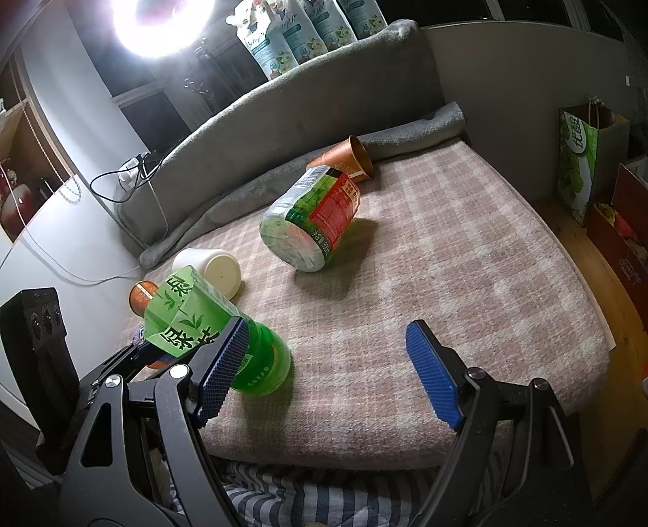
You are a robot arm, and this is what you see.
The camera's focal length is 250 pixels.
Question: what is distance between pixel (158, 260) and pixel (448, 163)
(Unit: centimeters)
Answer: 66.7 cm

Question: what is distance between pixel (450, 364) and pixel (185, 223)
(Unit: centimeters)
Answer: 59.2 cm

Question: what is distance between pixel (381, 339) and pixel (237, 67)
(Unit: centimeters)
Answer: 128.5 cm

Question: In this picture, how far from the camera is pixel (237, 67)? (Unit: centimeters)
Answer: 88.9 cm

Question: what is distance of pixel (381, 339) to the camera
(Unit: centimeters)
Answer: 18.4 cm

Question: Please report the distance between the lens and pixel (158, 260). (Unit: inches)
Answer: 21.6 in

